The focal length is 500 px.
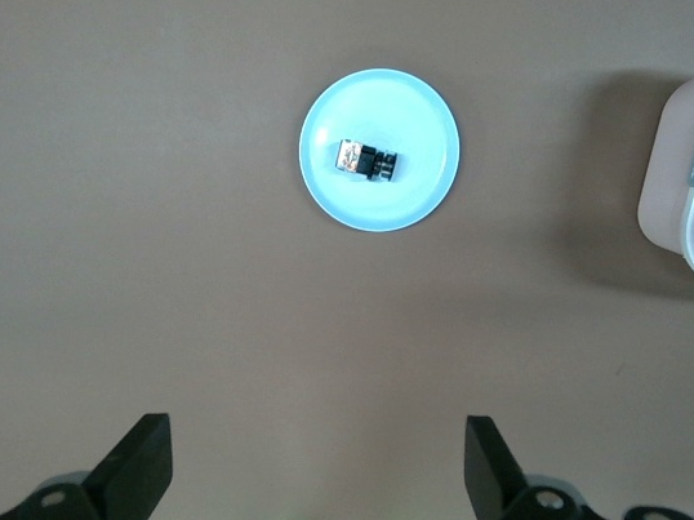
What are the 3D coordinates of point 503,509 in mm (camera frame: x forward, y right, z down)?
(114, 36, 57)

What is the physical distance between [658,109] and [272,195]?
1.534ft

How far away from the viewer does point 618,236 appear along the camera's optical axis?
605mm

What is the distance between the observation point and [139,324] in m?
0.652

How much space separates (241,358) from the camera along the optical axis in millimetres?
655

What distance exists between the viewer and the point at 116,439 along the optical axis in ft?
2.245

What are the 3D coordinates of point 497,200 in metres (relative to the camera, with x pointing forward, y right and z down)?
(0.604, 0.182, -0.072)

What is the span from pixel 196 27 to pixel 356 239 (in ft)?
1.027

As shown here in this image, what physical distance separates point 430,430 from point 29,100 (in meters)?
0.654

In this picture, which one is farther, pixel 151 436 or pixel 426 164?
pixel 426 164

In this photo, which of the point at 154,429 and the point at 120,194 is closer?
the point at 154,429

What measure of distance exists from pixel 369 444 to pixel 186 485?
262 mm

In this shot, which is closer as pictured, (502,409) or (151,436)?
(151,436)

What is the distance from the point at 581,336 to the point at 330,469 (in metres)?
0.372

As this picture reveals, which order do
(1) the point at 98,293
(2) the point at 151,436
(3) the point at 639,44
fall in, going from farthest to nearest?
(1) the point at 98,293 → (3) the point at 639,44 → (2) the point at 151,436

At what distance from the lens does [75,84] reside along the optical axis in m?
0.599

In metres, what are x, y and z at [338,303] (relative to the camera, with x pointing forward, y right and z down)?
(0.636, -0.011, 0.055)

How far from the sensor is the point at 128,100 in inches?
23.63

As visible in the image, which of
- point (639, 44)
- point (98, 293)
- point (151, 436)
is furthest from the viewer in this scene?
point (98, 293)

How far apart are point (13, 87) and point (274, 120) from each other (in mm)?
322

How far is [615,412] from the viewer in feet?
2.121

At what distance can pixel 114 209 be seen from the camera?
0.625 m

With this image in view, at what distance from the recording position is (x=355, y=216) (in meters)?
0.605
